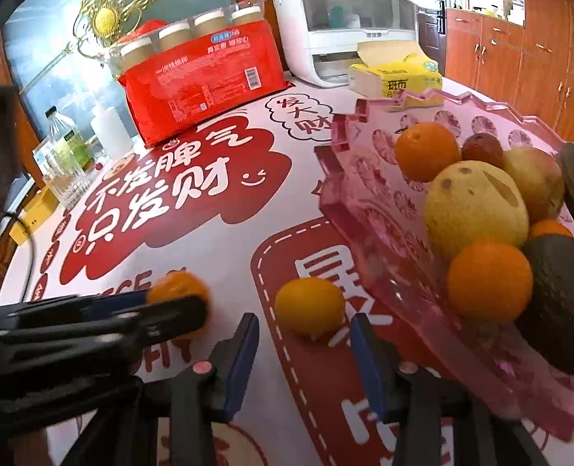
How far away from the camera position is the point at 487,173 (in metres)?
0.103

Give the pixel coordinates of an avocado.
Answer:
(566, 303)

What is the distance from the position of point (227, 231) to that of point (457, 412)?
0.189 meters

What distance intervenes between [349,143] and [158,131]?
358mm

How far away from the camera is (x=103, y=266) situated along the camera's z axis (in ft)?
0.679

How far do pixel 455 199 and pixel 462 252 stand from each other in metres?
0.028

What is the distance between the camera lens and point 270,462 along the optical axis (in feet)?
0.283

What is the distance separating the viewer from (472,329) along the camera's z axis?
0.072 meters

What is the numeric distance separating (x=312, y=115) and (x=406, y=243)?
26.4cm

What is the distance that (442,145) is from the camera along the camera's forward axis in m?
0.125

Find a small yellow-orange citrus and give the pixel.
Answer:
(309, 305)

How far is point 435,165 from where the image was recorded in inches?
5.03

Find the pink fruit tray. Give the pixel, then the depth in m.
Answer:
(357, 217), 0.092 m

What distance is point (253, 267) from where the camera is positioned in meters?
0.170

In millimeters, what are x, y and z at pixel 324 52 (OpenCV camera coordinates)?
(56, -303, 338)

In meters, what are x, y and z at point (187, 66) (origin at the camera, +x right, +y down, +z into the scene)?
(-0.163, -0.271, 0.318)

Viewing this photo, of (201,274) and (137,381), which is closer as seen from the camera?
(137,381)

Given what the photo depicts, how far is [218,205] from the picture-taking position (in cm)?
22.4

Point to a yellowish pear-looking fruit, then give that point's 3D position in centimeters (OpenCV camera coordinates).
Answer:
(474,208), at (8.4, -1.3, 9.0)

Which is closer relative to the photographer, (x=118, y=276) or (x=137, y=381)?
(x=137, y=381)

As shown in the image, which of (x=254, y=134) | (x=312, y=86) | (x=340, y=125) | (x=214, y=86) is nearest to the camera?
(x=340, y=125)
